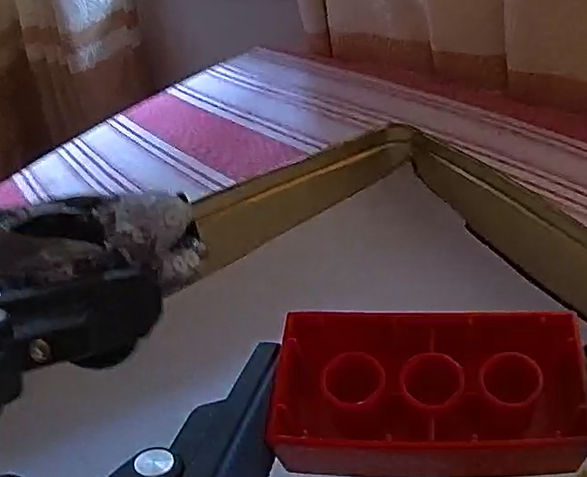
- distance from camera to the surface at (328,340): 4.4 in
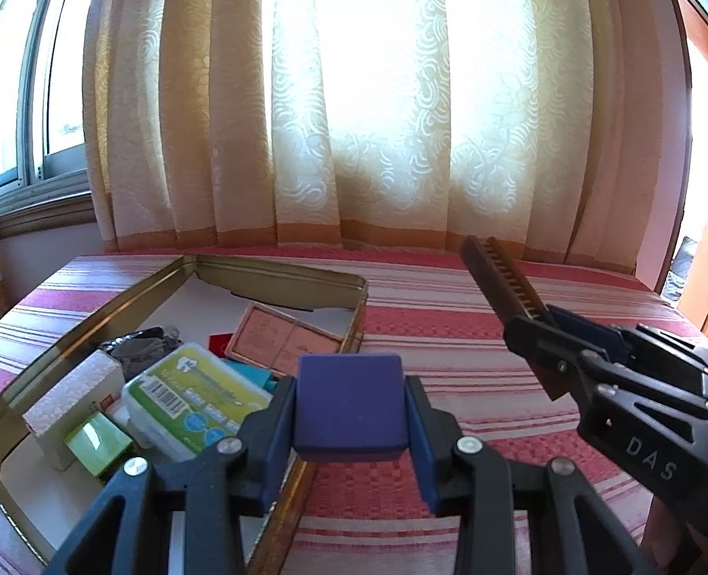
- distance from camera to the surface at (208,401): 4.8 in
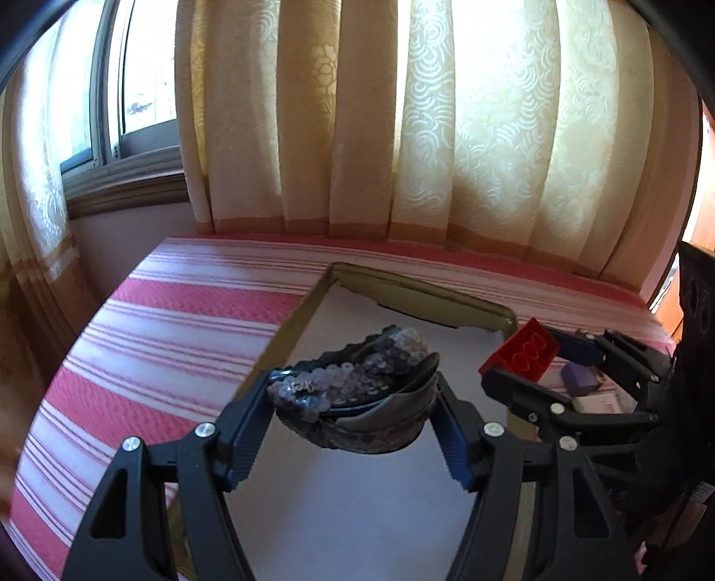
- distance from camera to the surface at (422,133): 11.3 in
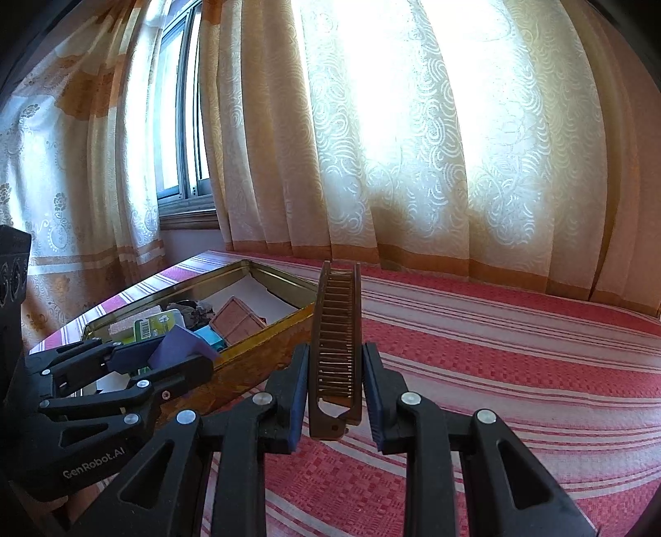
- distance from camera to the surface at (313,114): 14.2 in
